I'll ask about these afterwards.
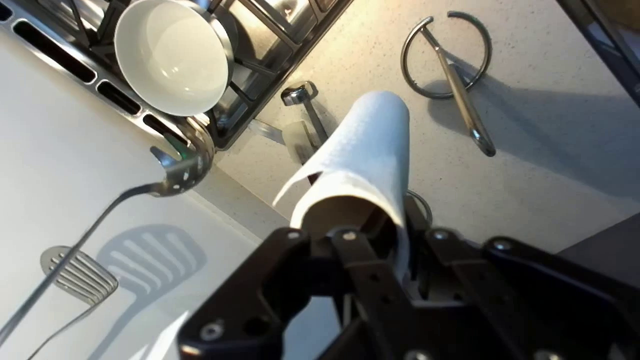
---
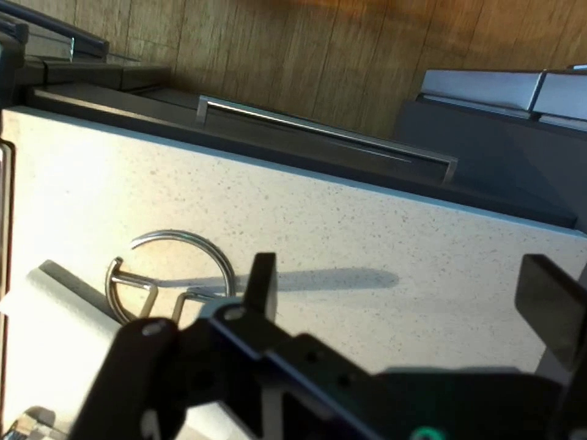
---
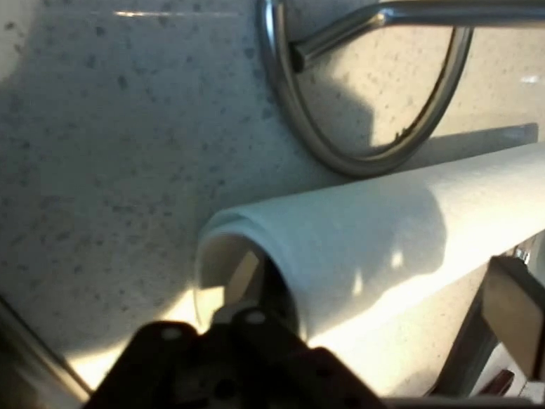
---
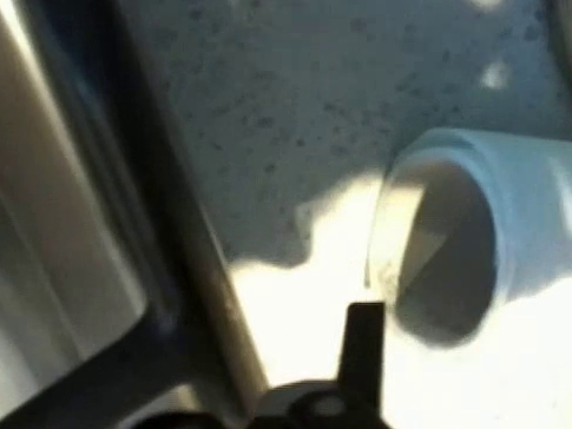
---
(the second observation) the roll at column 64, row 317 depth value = 47.8 centimeters
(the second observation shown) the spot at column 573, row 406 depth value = 7.4 centimeters
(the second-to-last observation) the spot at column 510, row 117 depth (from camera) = 32.4 centimeters
